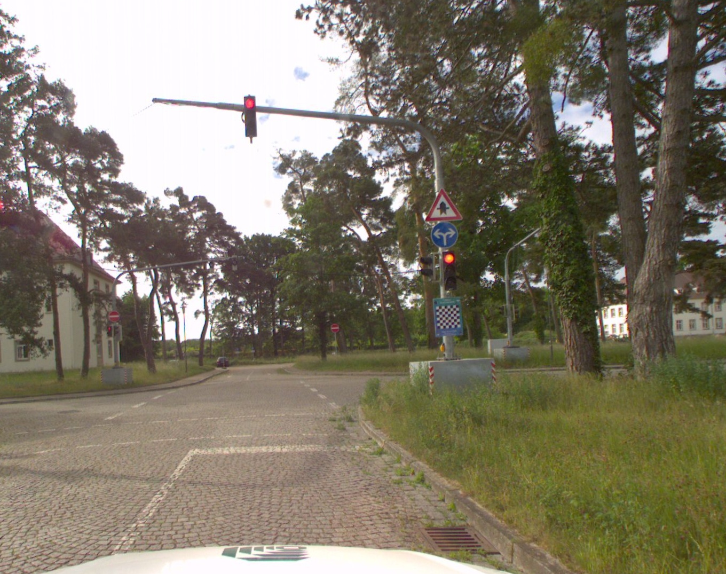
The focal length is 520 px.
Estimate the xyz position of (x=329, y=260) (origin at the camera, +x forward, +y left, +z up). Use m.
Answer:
(39.83, 2.90, 1.90)

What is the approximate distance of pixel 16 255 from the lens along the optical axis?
26.0m

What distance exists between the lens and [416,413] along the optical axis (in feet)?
28.4

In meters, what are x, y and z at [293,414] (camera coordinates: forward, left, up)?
(12.20, 1.73, -3.01)

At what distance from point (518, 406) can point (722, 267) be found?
31575mm

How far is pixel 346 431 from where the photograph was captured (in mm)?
9857

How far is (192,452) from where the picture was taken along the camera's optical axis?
7.46 m

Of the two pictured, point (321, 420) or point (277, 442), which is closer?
point (277, 442)

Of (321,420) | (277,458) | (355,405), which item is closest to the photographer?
(277,458)

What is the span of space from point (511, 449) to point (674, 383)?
15.3 feet

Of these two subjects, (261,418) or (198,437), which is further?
(261,418)

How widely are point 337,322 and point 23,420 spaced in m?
30.1

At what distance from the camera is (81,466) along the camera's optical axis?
6.70 m

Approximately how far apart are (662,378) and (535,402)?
191 centimetres

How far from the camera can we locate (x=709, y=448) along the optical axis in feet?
19.2

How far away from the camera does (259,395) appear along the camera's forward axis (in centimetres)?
1767

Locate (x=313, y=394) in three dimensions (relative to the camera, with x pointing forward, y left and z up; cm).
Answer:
(1760, 181, -366)

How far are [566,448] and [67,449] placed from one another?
25.9ft

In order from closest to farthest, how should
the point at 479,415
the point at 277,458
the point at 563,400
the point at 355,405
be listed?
the point at 277,458 < the point at 479,415 < the point at 563,400 < the point at 355,405

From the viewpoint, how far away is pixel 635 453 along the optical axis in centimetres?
526

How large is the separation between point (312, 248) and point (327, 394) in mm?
26041

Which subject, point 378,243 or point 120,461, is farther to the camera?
point 378,243

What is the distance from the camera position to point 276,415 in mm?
12028
